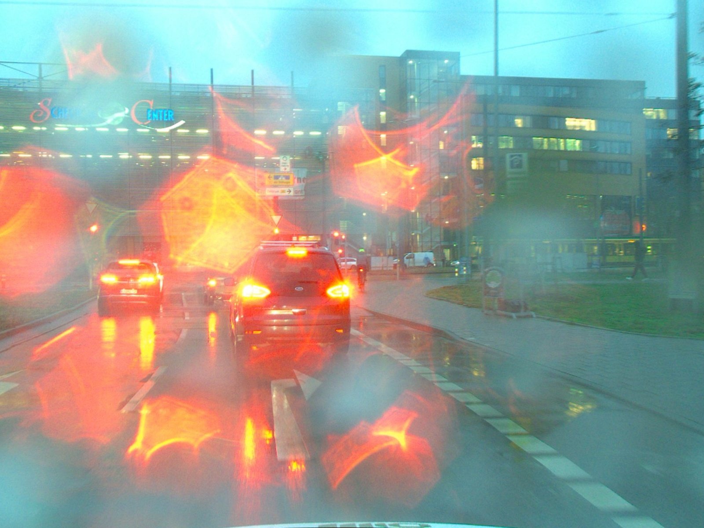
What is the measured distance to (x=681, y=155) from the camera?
56.8ft

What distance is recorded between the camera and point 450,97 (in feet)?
55.9

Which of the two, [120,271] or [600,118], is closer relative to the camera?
[600,118]

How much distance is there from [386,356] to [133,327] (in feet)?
44.4

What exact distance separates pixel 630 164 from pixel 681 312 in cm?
365

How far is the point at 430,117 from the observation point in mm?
17123

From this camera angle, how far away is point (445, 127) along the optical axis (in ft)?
56.2

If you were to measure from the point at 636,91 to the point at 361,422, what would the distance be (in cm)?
1038

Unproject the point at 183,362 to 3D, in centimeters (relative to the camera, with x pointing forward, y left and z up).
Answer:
(1037, 247, -138)

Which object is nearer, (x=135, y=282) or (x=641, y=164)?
(x=641, y=164)

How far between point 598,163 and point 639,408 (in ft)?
33.2

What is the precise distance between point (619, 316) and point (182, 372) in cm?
1114

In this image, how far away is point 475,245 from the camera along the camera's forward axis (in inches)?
681

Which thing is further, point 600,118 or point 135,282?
point 135,282

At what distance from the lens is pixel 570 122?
16643 mm

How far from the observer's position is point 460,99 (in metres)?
16.9

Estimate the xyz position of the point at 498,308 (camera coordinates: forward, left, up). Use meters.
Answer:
(18.76, -3.86, -1.12)

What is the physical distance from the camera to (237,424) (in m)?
10.2

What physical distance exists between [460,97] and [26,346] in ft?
35.4

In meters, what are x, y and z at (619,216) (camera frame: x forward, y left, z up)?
(16.57, -6.18, 1.04)

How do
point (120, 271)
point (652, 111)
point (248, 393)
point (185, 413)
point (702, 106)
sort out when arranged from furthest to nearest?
point (120, 271), point (652, 111), point (702, 106), point (248, 393), point (185, 413)

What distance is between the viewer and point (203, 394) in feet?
33.5

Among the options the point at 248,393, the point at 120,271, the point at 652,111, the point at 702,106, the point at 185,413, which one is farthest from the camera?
the point at 120,271
